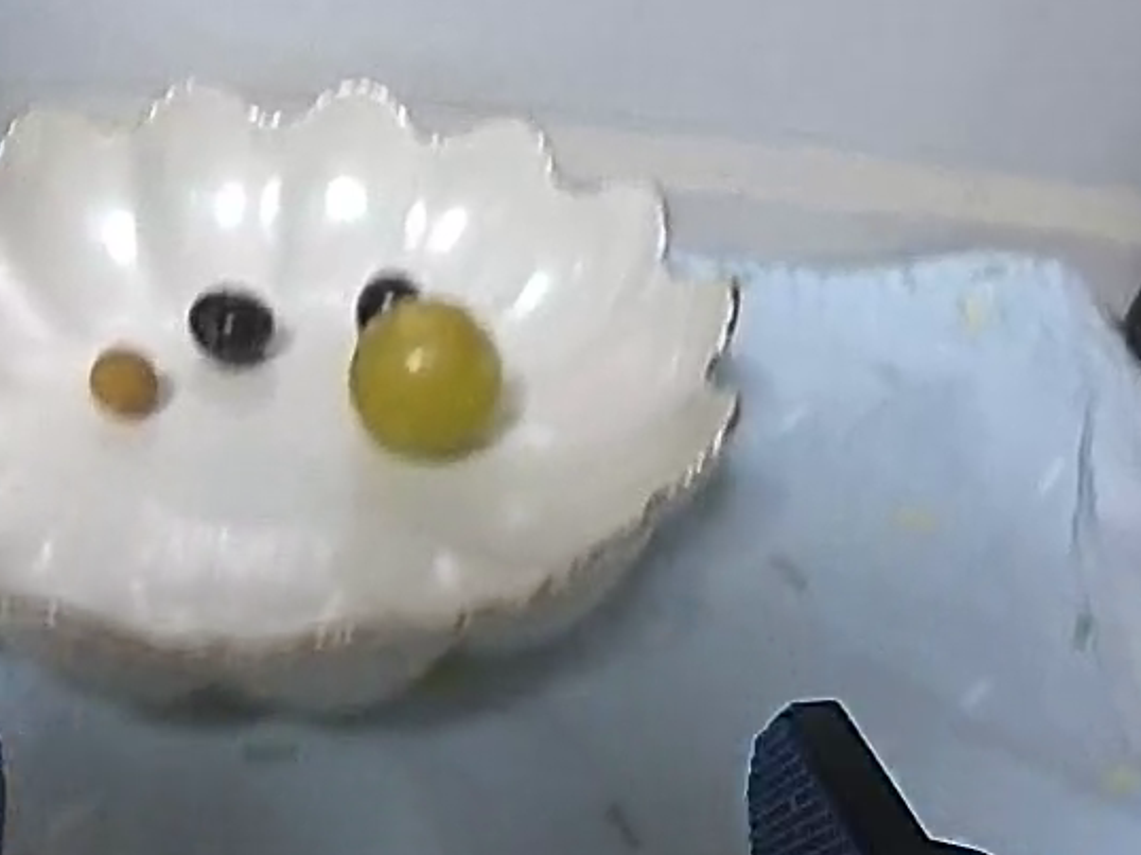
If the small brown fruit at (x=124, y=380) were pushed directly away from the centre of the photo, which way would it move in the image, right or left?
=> left
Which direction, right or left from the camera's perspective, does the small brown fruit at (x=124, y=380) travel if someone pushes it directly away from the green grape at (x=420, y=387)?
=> left
